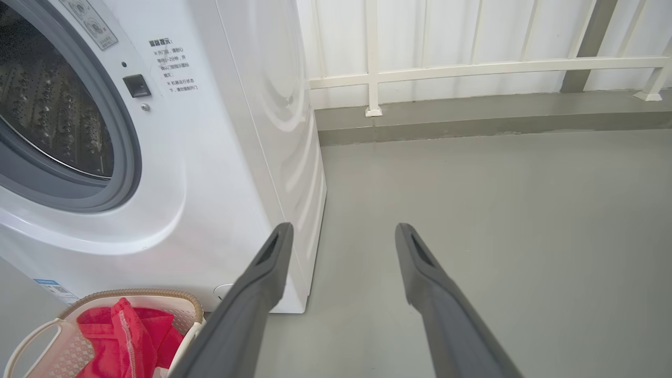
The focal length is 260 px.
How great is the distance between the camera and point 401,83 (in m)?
1.179

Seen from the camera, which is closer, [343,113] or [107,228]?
[107,228]

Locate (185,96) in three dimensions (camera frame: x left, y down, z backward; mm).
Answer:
(153, -92, -257)

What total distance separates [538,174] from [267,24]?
0.869 meters

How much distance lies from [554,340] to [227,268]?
1.905 feet

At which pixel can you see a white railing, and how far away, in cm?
(472, 67), 103.5 cm

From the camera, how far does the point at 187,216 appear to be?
0.361 m

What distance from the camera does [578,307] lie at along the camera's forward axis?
467mm

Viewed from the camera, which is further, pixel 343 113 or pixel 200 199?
pixel 343 113

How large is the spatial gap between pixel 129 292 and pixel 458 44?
1.300 m

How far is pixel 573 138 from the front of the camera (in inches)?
36.12

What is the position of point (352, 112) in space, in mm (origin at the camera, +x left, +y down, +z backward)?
(-77, -341, -1166)

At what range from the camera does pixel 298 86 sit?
550 mm

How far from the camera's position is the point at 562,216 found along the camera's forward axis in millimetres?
644

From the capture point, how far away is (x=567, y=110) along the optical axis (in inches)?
38.50

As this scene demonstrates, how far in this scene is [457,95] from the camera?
119.7 centimetres

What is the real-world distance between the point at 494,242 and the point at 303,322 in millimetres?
480

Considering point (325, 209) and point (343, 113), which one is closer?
point (325, 209)
